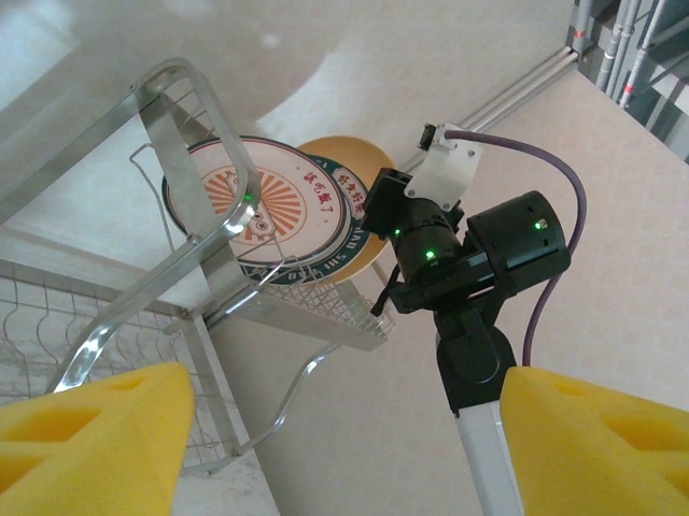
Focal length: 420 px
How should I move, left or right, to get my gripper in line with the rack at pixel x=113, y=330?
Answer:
Left!
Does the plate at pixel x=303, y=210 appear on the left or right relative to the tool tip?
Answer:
Hmm, left.
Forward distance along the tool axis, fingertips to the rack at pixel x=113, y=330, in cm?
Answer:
19.0 centimetres forward.
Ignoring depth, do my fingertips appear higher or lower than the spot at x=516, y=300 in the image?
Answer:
In the image, the fingertips appear lower than the spot at x=516, y=300.
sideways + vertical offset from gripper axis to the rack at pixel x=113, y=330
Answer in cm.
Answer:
To line the gripper up with the rack at pixel x=113, y=330 in its own frame, it should move 18.8 centimetres left and 14.4 centimetres down.
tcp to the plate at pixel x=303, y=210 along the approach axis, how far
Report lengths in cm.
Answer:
Approximately 34.1 centimetres.
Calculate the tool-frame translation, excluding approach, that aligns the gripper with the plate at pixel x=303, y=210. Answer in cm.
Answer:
The gripper should go 4.9 centimetres left and 10.4 centimetres down.
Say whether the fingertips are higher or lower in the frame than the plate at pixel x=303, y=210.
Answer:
In the frame, the fingertips appear lower than the plate at pixel x=303, y=210.
